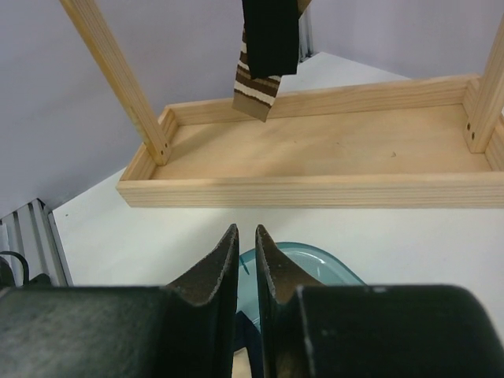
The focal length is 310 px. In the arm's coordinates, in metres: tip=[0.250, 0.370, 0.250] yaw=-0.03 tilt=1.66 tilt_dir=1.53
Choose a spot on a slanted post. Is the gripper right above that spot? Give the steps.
Slanted post: at (84, 13)
Where the gripper would land: (298, 372)
Gap right in the picture ≈ -0.210 m
Gap up in the picture ≈ 0.357 m
Picture right, in the arm's axes = (cos(yaw), sin(yaw)) = (cos(-0.03), sin(-0.03)) = (1.000, -0.030)
Picture up, in the arm's axes = (-sin(yaw), cos(yaw)) = (0.030, 1.000)
Move = gap right × picture right + gap up × picture up = -0.210 × (1.000, -0.030) + 0.357 × (0.030, 1.000) = (-0.199, 0.363) m
Goal = tip + move = (0.250, 0.370) + (-0.199, 0.363) = (0.051, 0.733) m
Distance to move = √((-0.199)² + 0.363²) = 0.414 m
Lined up (within 0.02 m)? 0.414 ≥ 0.02, so no
